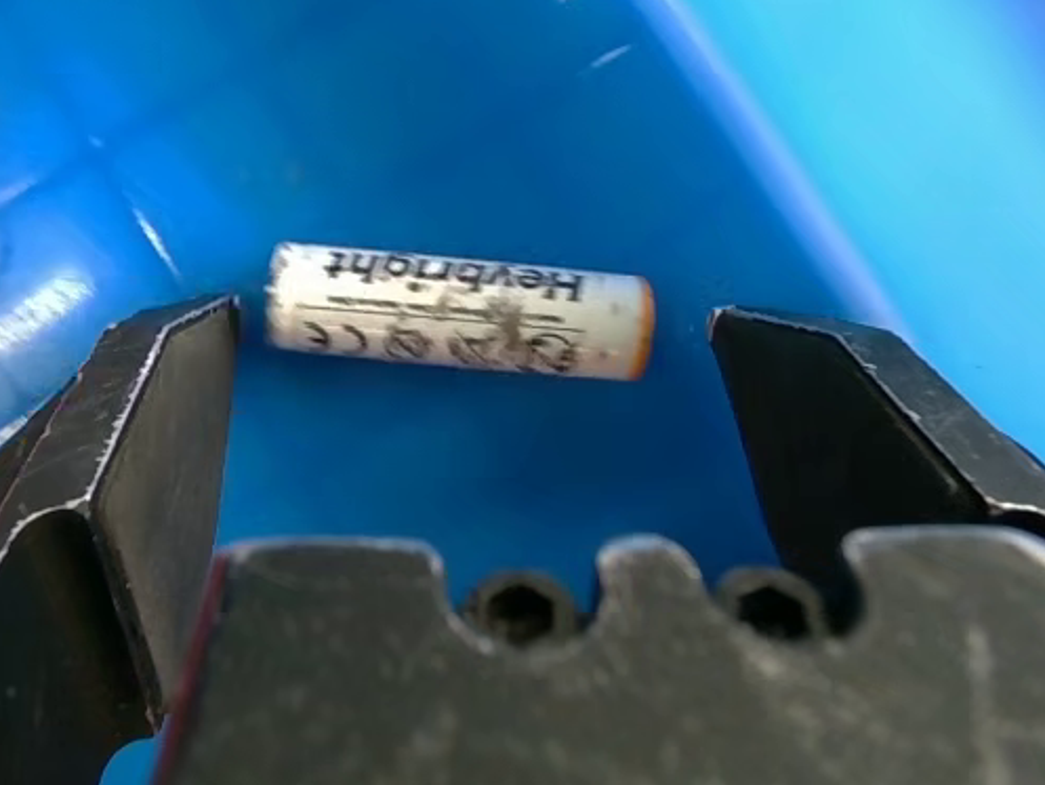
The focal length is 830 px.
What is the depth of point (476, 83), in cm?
11.1
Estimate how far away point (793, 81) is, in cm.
11.8
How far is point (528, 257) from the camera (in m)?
0.108
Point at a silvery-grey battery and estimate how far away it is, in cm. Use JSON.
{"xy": [369, 304], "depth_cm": 10.1}
